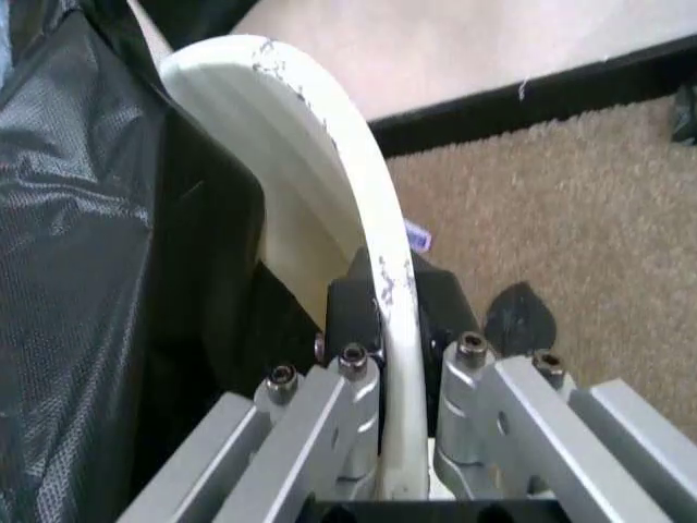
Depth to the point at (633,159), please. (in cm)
36.7 centimeters
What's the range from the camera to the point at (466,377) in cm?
8.7 centimeters
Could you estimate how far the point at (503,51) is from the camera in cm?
37.0 centimeters
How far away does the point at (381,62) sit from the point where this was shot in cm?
39.6 centimeters
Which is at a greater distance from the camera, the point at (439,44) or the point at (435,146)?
The point at (435,146)
